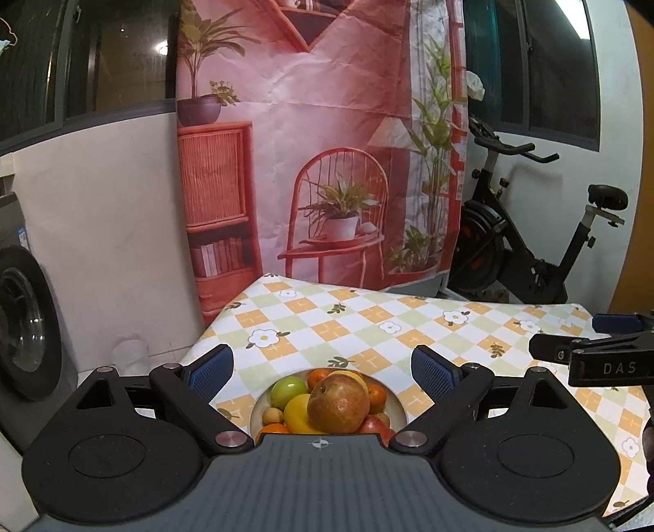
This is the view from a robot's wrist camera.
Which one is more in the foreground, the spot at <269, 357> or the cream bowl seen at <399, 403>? cream bowl seen at <399, 403>
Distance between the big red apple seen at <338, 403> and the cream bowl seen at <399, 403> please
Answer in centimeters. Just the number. 13.3
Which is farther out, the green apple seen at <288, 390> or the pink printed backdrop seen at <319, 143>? pink printed backdrop
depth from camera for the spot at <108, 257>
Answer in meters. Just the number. 0.962
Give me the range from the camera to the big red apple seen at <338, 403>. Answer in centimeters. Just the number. 27.7
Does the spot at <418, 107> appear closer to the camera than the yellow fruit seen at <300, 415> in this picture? No.
